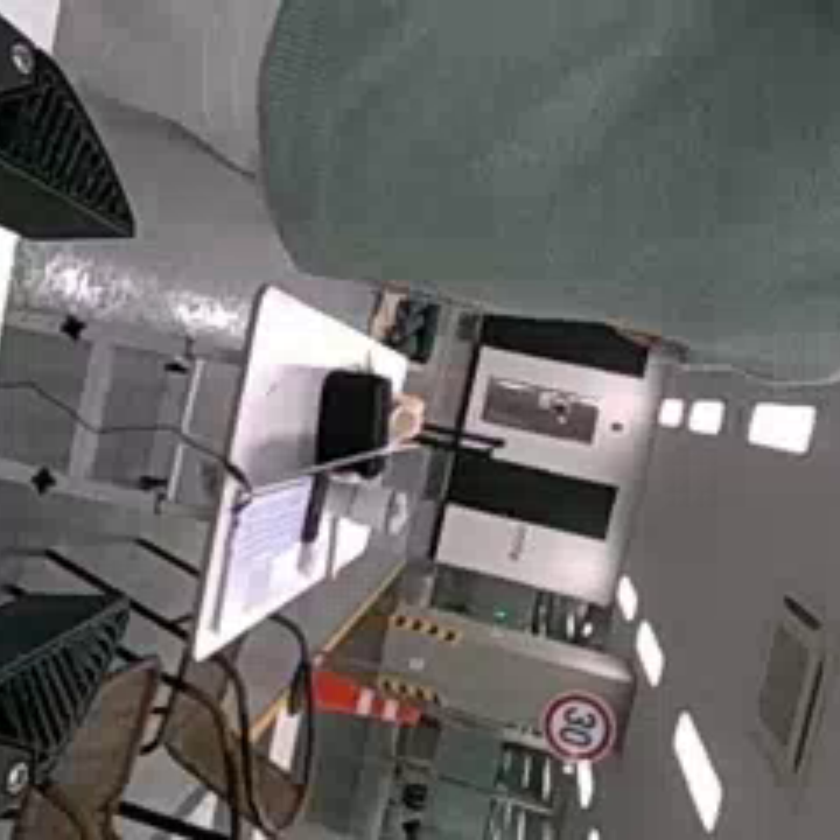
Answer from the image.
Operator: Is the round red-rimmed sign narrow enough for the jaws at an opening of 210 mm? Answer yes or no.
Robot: no
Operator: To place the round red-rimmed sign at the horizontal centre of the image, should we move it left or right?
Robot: left
